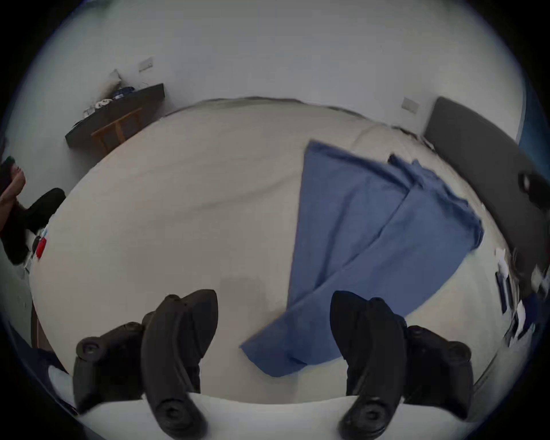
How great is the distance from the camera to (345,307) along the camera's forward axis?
3.32 inches

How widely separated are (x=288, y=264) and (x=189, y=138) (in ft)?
1.574

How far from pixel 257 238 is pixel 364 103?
133.0cm

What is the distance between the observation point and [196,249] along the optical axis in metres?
0.186

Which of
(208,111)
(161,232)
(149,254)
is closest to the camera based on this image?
(149,254)

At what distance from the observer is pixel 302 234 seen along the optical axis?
0.691 ft

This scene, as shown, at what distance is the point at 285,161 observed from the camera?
1.104 feet

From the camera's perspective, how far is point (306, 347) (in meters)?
0.122

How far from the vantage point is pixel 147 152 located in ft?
1.215

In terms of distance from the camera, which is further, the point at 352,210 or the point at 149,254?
the point at 352,210

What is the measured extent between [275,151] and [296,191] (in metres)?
0.154

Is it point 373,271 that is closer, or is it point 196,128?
point 373,271

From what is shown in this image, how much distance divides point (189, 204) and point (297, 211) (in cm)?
16.9

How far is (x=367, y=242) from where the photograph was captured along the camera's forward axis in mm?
208

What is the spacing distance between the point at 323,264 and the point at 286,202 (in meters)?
0.112

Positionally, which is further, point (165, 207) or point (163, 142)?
point (163, 142)

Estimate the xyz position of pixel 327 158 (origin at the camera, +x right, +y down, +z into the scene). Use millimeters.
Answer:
(126, -151, 363)

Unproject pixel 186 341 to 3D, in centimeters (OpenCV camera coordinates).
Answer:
(-4.2, 5.7, 5.6)

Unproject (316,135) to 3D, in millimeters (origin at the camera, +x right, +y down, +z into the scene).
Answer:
(136, -277, 472)

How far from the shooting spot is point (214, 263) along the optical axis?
17.6 cm

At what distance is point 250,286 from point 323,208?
15.9 centimetres

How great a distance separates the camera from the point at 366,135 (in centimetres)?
57.8

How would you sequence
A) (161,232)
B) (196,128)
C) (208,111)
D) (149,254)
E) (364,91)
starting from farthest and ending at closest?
1. (364,91)
2. (208,111)
3. (196,128)
4. (161,232)
5. (149,254)
